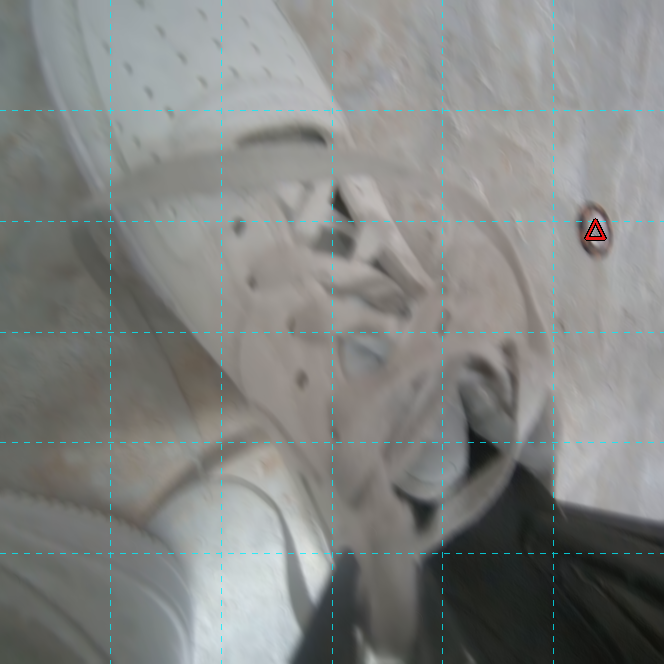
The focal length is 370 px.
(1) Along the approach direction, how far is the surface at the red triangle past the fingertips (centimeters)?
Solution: ~24.5 cm
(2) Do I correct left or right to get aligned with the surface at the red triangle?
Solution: right
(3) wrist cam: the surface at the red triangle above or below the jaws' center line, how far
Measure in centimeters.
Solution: 3.4 cm up
